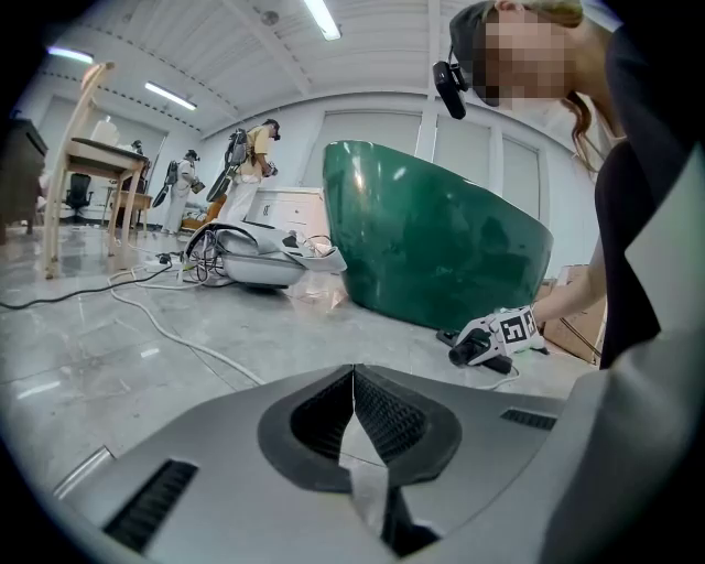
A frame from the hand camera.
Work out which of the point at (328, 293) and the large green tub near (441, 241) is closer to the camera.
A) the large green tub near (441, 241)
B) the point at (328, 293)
A
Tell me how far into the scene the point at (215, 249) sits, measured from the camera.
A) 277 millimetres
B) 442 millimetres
B
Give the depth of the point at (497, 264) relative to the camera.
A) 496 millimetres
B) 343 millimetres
A
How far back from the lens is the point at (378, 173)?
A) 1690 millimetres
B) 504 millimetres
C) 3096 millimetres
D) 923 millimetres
B
